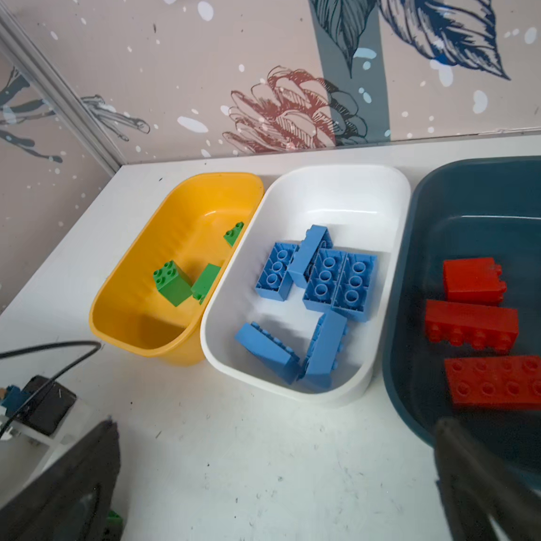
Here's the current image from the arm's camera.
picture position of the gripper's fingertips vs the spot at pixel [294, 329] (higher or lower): lower
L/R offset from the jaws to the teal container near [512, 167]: right by 21.7 cm
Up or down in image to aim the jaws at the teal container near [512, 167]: up
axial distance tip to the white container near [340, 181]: 31.0 cm
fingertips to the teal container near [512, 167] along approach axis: 22.7 cm
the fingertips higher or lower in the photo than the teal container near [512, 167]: lower
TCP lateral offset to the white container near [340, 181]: right by 7.9 cm
